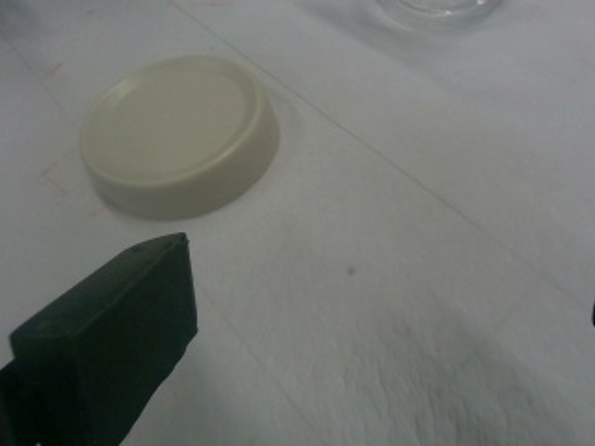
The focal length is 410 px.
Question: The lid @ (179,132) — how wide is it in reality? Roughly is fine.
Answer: 3 inches

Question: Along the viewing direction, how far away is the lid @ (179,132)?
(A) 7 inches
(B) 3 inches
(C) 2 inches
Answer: (A)

